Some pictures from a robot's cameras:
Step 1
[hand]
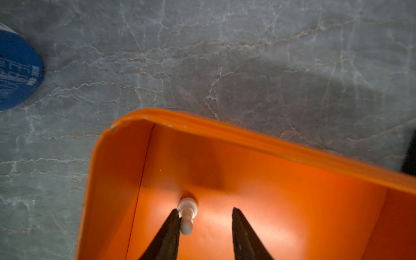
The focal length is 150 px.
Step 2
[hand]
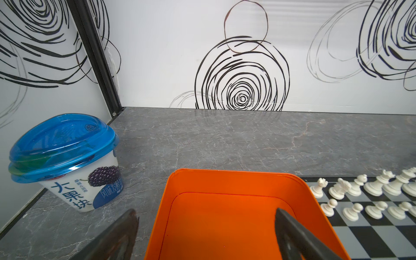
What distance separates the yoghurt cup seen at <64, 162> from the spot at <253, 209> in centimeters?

Somewhere around 23.9 cm.

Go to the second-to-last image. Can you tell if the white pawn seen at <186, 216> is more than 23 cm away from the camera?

No

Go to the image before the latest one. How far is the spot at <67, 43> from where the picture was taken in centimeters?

It's 10.5 cm away.

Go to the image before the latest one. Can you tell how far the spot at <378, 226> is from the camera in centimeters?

Approximately 10.9 cm.

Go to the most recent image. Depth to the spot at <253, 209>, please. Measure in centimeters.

Roughly 21.6 cm from the viewpoint.

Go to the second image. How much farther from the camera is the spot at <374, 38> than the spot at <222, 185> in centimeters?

by 18.4 cm

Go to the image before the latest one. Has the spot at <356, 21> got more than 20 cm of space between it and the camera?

No

